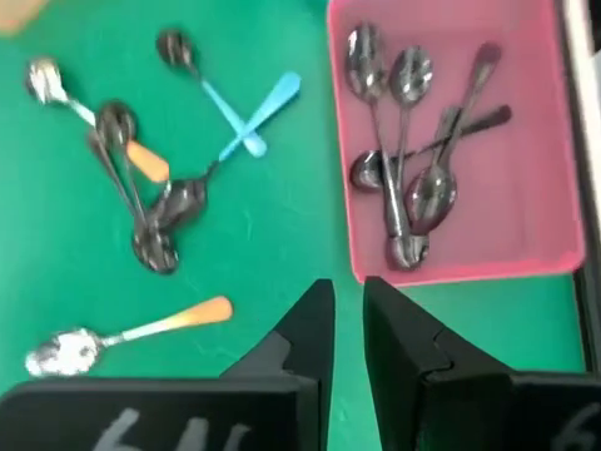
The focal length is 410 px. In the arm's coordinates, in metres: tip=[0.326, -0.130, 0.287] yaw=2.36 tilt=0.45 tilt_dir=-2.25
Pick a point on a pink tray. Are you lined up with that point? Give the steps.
Pink tray: pixel (508, 236)
Spot straight below the gripper: (330, 271)
Offset right in the picture ≈ 0.171 m
Offset up in the picture ≈ 0.034 m
Picture right, in the arm's axes = (cos(yaw), sin(yaw)) = (cos(2.36), sin(2.36)) = (-0.710, 0.704)
Picture up, in the arm's axes = (-sin(yaw), cos(yaw)) = (-0.704, -0.710)
Move = offset right · picture right + offset up · picture up = 0.171 · (-0.710, 0.704) + 0.034 · (-0.704, -0.710) = (-0.145, 0.096) m
New position = tip + move = (0.326, -0.130) + (-0.145, 0.096) = (0.181, -0.034) m
Length of the move = √((-0.145)² + 0.096²) = 0.174 m
Lined up (within 0.02 m)? 0.174 ≥ 0.02, so no
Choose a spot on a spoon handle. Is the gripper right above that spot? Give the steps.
Spoon handle: pixel (212, 312)
Spot straight below the gripper: (330, 271)
Offset right in the picture ≈ -0.119 m
Offset up in the picture ≈ -0.041 m
Picture right, in the arm's axes = (cos(yaw), sin(yaw)) = (cos(2.36), sin(2.36)) = (-0.710, 0.704)
Picture up, in the arm's axes = (-sin(yaw), cos(yaw)) = (-0.704, -0.710)
Move = offset right · picture right + offset up · picture up = -0.119 · (-0.710, 0.704) + (-0.041) · (-0.704, -0.710) = (0.113, -0.055) m
New position = tip + move = (0.326, -0.130) + (0.113, -0.055) = (0.439, -0.185) m
Length of the move = √(0.113² + (-0.055)²) = 0.126 m
Lined up (within 0.02 m)? 0.126 ≥ 0.02, so no
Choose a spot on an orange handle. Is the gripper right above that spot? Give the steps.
Orange handle: pixel (144, 158)
Spot straight below the gripper: (330, 271)
Offset right in the picture ≈ -0.189 m
Offset up in the picture ≈ 0.115 m
Picture right, in the arm's axes = (cos(yaw), sin(yaw)) = (cos(2.36), sin(2.36)) = (-0.710, 0.704)
Picture up, in the arm's axes = (-sin(yaw), cos(yaw)) = (-0.704, -0.710)
Move = offset right · picture right + offset up · picture up = -0.189 · (-0.710, 0.704) + 0.115 · (-0.704, -0.710) = (0.053, -0.215) m
New position = tip + move = (0.326, -0.130) + (0.053, -0.215) = (0.379, -0.345) m
Length of the move = √(0.053² + (-0.215)²) = 0.221 m
Lined up (within 0.02 m)? 0.221 ≥ 0.02, so no
